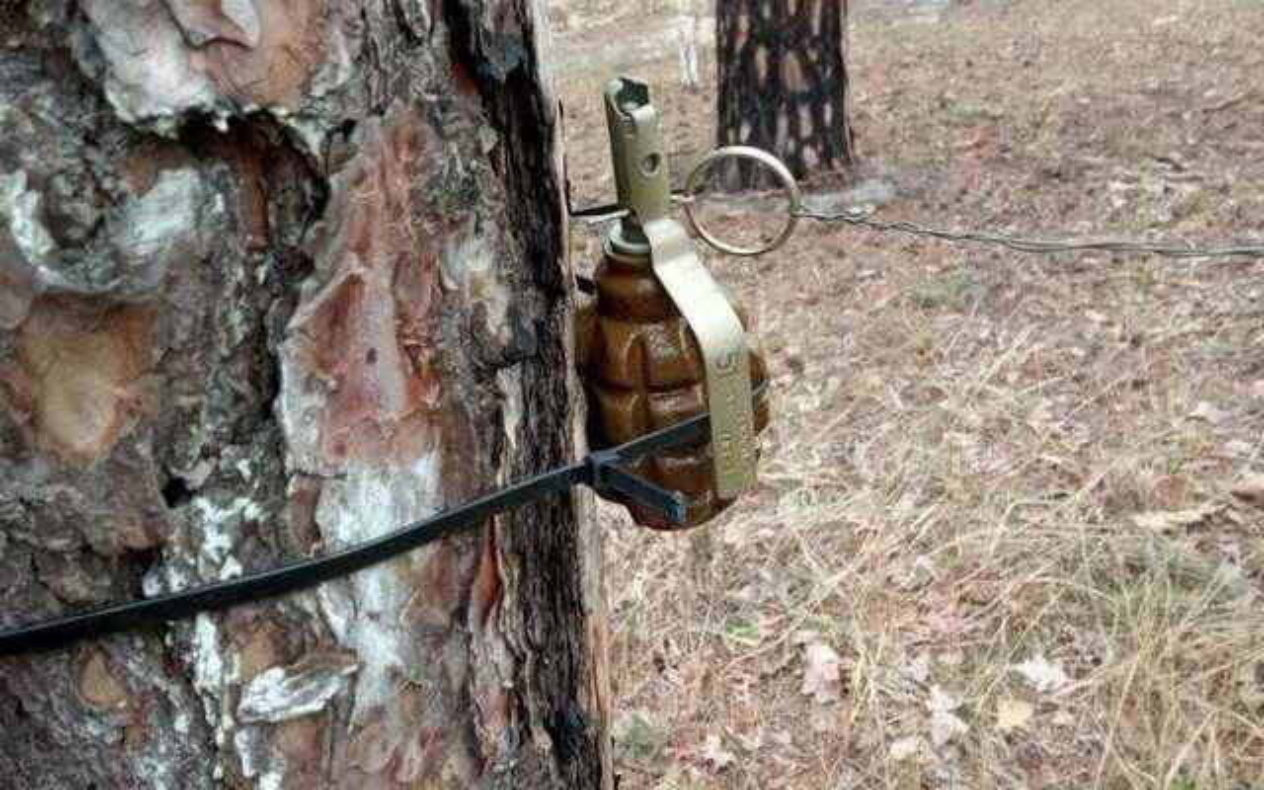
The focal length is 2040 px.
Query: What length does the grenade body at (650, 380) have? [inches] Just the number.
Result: 3.2
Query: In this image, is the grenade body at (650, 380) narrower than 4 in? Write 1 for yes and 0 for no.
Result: 1
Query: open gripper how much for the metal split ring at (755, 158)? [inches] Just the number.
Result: 1.3
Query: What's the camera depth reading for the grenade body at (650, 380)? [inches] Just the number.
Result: 21.7
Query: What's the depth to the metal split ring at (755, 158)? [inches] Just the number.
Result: 23.5
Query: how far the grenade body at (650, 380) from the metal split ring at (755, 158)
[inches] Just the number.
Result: 3.3
